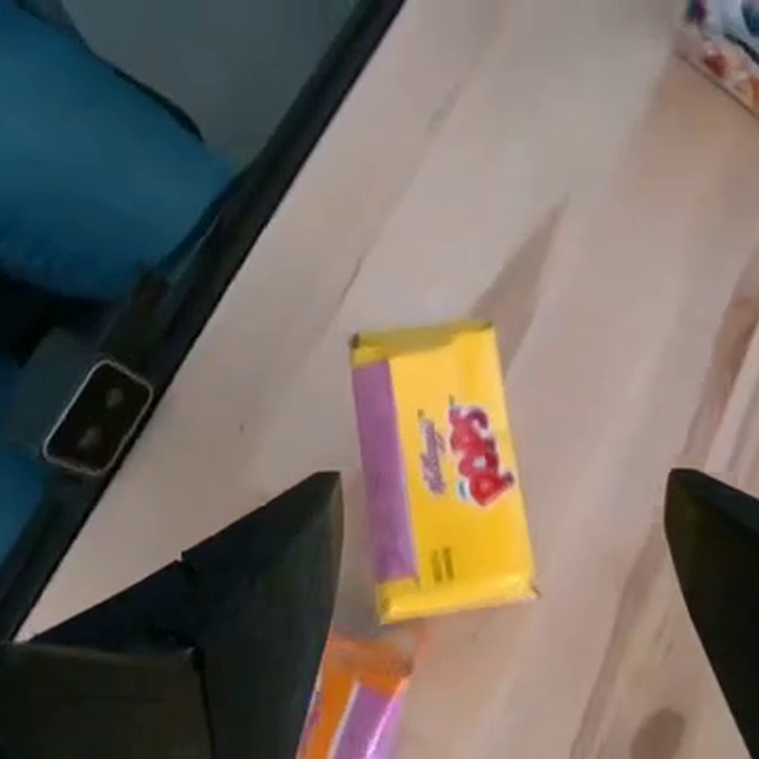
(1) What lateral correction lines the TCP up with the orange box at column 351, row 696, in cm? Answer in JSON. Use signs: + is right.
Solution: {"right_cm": -3.4}
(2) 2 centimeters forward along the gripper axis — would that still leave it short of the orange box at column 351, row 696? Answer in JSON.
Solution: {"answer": true}
